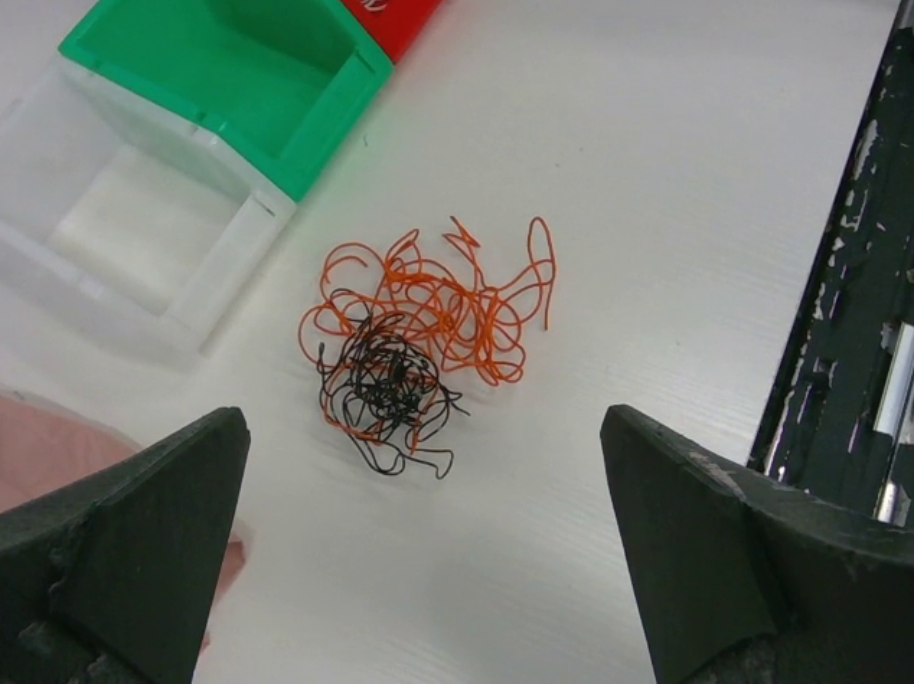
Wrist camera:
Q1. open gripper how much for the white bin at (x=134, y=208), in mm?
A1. 117 millimetres.

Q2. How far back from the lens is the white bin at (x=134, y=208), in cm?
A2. 45.4 centimetres.

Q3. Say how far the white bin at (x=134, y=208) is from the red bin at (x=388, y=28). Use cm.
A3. 22.3 centimetres.

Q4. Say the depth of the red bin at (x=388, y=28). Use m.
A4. 0.423 metres.

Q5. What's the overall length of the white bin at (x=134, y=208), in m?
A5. 0.185 metres.

